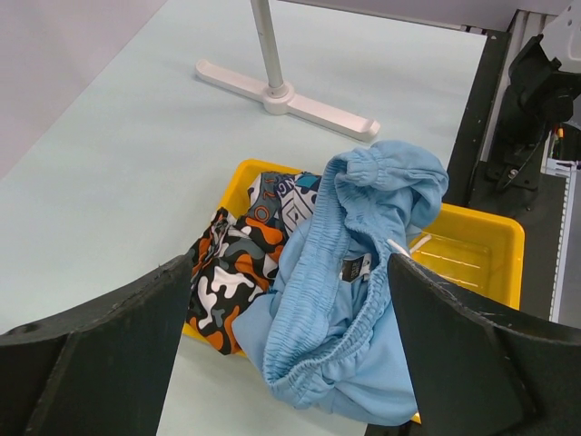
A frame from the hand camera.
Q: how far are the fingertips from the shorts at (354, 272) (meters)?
0.230
